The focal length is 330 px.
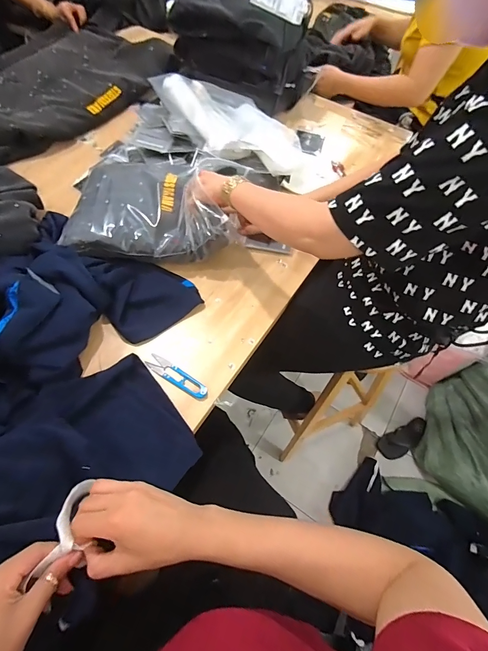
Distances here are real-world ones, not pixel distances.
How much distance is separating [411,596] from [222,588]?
0.276 meters

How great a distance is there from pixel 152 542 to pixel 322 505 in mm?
1030

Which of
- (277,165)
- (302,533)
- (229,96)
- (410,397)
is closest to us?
(302,533)

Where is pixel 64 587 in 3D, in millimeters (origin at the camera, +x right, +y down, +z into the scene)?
(-169, 246, 313)

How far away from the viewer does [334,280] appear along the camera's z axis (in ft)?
2.172

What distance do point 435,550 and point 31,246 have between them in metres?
1.265

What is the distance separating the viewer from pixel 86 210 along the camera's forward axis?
633 millimetres

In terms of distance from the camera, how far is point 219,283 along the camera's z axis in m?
0.660

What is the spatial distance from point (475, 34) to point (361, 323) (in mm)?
401

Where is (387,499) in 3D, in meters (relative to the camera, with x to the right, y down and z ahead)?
(0.506, 0.613, 1.171)

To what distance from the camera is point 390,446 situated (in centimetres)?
125.4

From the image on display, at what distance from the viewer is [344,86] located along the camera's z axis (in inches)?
40.19

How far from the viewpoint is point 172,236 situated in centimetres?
63.5

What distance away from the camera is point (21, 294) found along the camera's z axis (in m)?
0.486

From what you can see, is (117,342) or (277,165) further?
(277,165)

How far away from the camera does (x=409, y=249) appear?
0.412m

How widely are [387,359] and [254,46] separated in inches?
31.74

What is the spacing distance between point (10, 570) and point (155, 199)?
0.582 m

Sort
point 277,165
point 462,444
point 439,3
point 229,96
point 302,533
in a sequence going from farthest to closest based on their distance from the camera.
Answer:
point 462,444
point 229,96
point 277,165
point 439,3
point 302,533

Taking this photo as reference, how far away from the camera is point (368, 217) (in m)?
0.392

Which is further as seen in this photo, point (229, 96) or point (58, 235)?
point (229, 96)

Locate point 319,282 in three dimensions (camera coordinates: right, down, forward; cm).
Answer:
(15.0, -8.6, 66.5)
